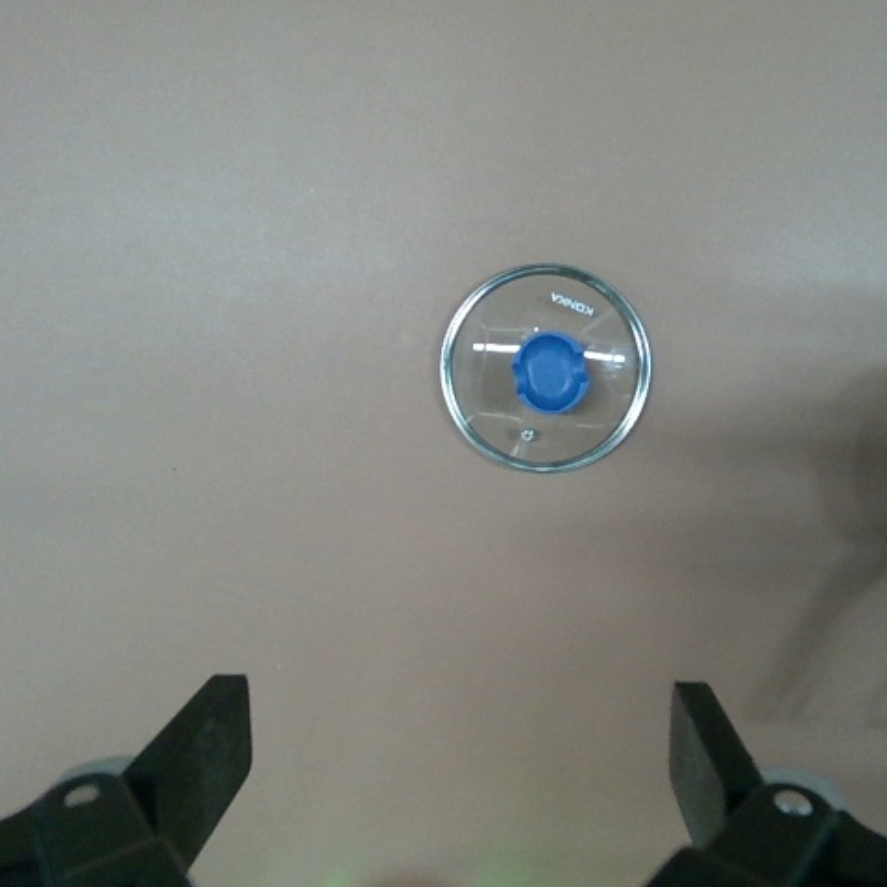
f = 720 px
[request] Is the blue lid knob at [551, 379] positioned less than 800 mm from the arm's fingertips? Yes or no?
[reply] yes
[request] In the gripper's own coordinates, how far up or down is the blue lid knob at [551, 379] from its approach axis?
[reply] up 83 mm
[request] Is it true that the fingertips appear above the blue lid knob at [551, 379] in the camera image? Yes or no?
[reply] no
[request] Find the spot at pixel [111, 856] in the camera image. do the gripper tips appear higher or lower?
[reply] higher
